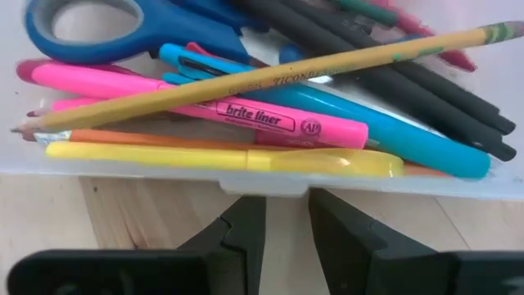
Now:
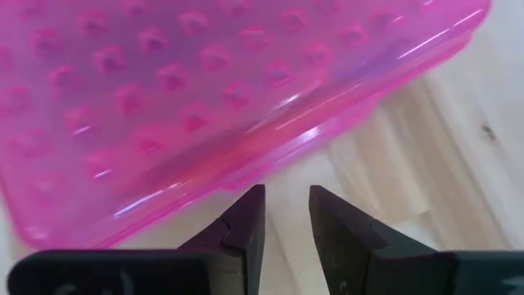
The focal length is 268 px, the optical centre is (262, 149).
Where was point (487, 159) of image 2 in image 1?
out of view
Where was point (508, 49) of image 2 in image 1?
out of view
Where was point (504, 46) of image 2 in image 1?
out of view
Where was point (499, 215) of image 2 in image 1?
out of view
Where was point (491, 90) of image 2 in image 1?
out of view
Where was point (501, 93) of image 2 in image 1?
out of view
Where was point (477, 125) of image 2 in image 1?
out of view
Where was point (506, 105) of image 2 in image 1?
out of view
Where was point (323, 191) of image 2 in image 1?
on the gripper
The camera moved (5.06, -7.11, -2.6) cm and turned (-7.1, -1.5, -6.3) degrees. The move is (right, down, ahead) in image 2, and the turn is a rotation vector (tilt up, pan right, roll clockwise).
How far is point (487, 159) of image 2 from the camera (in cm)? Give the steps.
Same point in image 1: out of view, so can't triangulate
Depth ≈ 16.3 cm
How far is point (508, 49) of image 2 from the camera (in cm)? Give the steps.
Same point in image 1: out of view, so can't triangulate
Depth ≈ 17.8 cm
